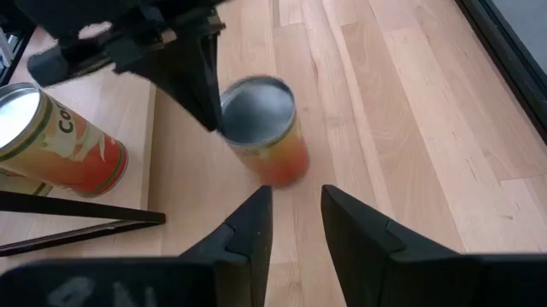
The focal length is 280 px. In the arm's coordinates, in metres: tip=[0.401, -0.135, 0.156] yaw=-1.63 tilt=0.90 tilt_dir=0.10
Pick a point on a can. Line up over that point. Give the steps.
Can: pixel (57, 150)
Going straight down, the gripper lands at: (321, 261)
Error right in the picture ≈ -0.194 m
Error up in the picture ≈ 0.070 m
Picture right, in the arm's axes = (cos(yaw), sin(yaw)) = (cos(-1.63), sin(-1.63)) = (-0.059, -0.998)
Picture up, in the arm's axes = (-sin(yaw), cos(yaw)) = (0.998, -0.059)
Move = error right × picture right + error up × picture up = -0.194 × (-0.059, -0.998) + 0.070 × (0.998, -0.059) = (0.081, 0.189) m
Goal = tip + move = (0.401, -0.135) + (0.081, 0.189) = (0.482, 0.054) m
Length of the move = √(0.081² + 0.189²) = 0.206 m
Lined up already (within 0.02 m)? 0.206 ≥ 0.02, so no
